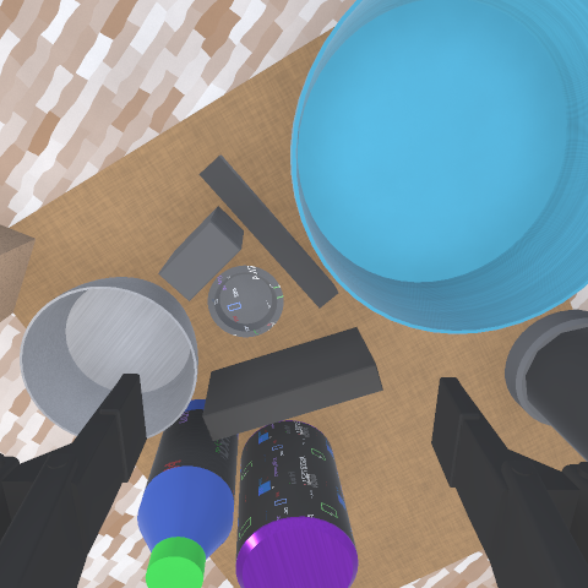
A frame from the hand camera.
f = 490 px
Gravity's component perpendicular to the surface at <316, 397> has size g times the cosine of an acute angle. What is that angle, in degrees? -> 0
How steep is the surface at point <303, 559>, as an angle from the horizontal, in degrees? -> 0
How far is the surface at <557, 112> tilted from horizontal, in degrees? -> 0
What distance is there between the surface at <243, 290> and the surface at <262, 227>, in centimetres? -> 5
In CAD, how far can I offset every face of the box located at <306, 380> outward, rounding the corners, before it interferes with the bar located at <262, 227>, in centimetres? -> 3
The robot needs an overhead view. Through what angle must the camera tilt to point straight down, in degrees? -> 18
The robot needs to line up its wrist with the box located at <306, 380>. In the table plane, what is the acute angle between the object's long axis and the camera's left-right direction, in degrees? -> 17
